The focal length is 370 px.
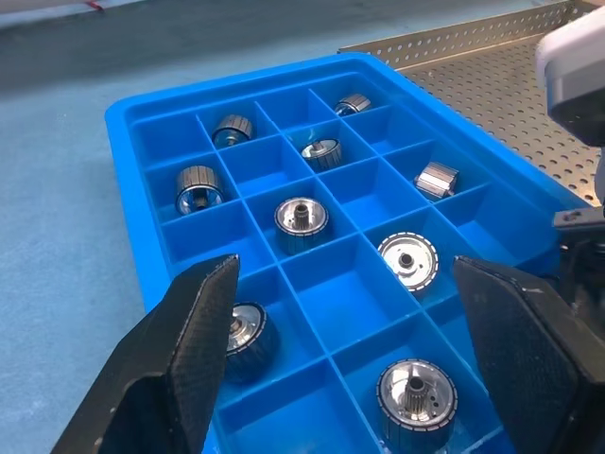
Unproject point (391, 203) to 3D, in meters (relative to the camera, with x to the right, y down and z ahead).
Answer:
(0.065, -0.020, 0.267)

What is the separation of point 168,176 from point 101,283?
85mm

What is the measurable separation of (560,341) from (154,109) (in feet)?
0.986

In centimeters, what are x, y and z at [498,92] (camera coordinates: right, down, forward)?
(22.0, -15.7, 40.7)

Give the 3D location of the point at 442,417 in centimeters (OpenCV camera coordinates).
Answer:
(6.0, 7.9, 15.7)

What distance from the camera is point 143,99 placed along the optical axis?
0.286m

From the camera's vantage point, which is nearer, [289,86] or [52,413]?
[52,413]

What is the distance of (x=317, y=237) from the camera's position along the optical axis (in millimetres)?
237

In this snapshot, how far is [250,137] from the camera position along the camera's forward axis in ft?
0.987

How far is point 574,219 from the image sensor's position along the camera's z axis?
0.530 feet

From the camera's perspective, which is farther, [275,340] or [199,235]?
[199,235]

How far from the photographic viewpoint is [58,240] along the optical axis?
0.875 feet

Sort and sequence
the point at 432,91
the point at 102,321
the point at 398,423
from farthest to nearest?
1. the point at 432,91
2. the point at 102,321
3. the point at 398,423

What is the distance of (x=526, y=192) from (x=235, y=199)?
0.185 meters

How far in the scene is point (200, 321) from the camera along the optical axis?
73 mm

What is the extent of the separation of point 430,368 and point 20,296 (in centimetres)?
24.9

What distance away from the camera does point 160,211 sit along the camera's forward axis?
0.272 m

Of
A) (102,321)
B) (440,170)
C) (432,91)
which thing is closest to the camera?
(102,321)

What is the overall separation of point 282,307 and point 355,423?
7.7cm

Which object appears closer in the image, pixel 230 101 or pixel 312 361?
pixel 312 361

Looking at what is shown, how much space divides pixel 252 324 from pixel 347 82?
25.1 cm

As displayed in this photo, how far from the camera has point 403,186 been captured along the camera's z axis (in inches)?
9.93

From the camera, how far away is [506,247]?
244 millimetres
